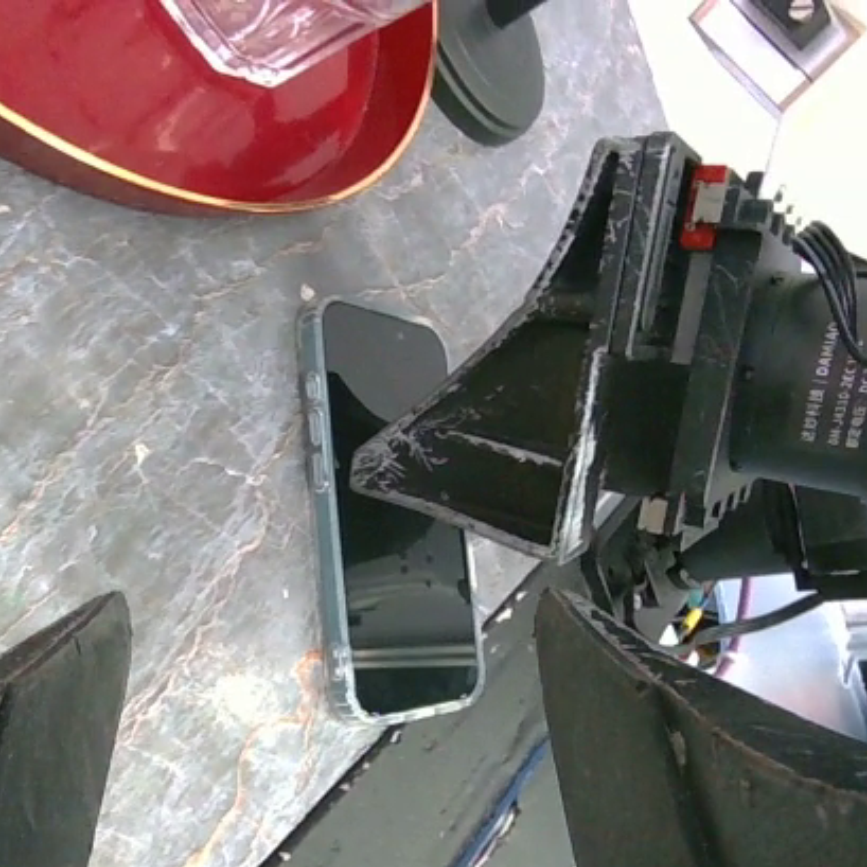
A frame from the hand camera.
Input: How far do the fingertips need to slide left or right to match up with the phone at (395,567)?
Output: Estimate: 0.8 in to the right.
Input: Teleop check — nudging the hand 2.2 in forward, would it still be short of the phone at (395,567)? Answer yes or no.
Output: yes
